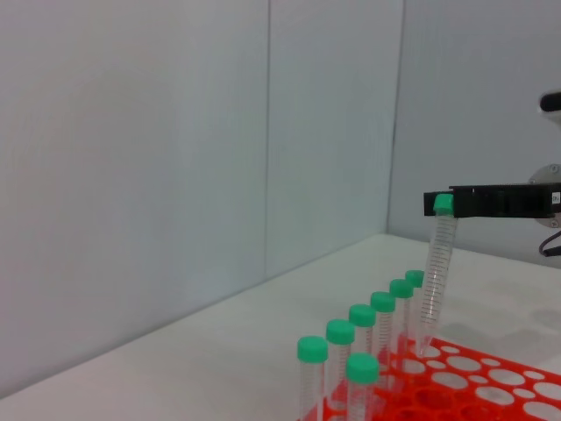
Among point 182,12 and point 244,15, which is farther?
point 244,15

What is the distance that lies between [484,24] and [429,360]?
63.6cm

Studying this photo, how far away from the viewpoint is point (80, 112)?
1.672 feet

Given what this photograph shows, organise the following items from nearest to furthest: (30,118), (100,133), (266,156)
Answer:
(30,118) → (100,133) → (266,156)

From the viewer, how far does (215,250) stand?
2.256 feet

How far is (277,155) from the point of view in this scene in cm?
75.0

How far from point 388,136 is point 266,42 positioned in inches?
15.12

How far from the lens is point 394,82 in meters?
0.976

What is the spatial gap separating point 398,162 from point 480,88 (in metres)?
0.194

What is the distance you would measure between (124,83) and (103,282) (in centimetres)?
20.7

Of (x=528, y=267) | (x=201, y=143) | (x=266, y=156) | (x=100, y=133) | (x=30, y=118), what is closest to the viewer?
(x=30, y=118)

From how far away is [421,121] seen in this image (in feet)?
3.201

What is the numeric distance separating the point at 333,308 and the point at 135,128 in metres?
0.338

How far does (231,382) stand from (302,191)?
36.1cm

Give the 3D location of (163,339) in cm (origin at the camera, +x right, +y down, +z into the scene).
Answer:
(-12.5, 14.3, 60.3)

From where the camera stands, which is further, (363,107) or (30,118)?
(363,107)

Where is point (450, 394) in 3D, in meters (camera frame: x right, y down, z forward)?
(0.138, 0.142, 0.423)

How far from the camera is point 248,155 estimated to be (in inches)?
27.73

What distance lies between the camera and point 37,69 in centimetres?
47.1

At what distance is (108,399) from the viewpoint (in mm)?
491

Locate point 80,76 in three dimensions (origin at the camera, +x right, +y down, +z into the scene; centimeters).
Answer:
(-18.1, -12.7, 50.3)

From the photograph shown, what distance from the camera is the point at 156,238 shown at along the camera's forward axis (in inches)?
23.97

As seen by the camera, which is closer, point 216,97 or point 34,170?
point 34,170
